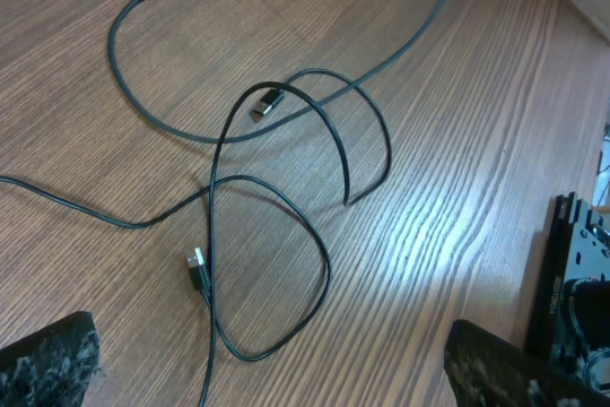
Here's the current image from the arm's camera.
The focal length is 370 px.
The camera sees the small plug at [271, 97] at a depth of thirty-three centimetres.
